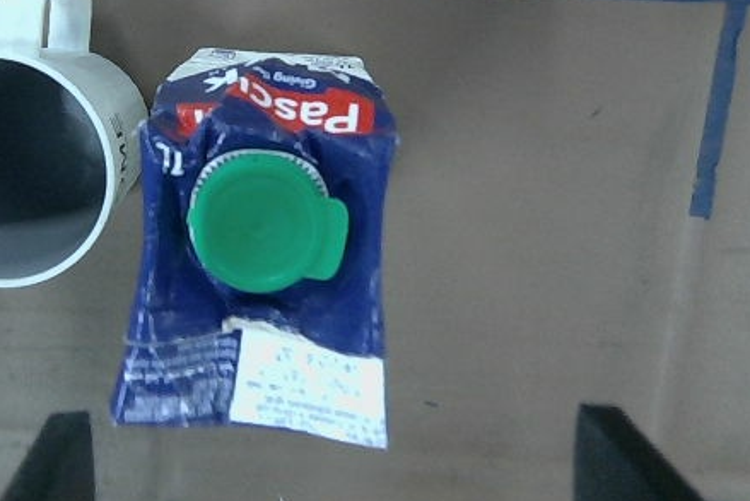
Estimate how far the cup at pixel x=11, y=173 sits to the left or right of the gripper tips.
Left 129 mm.

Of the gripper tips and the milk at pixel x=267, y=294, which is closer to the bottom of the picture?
The gripper tips.

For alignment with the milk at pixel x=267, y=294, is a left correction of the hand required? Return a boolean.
True

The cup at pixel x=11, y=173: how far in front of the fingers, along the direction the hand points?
Approximately 198 mm.

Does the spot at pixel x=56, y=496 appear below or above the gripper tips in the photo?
Below.

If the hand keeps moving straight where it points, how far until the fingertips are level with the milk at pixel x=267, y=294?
Approximately 26 mm.

